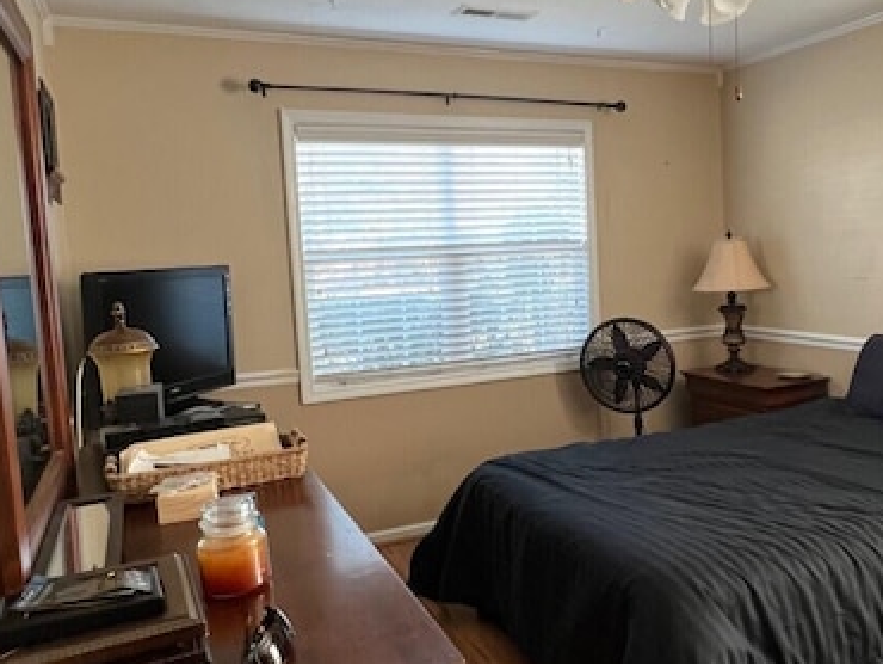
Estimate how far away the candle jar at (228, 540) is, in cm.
116.9
